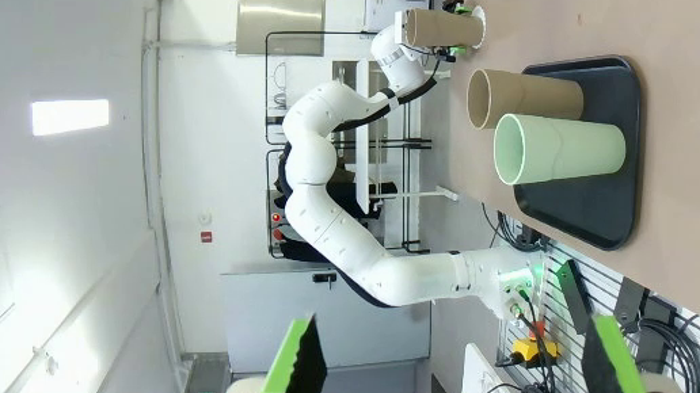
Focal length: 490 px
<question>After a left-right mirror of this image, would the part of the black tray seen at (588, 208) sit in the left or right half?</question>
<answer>Left.</answer>
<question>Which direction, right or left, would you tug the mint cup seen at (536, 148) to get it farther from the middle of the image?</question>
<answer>Right.</answer>
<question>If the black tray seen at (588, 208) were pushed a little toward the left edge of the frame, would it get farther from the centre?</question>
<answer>No.</answer>
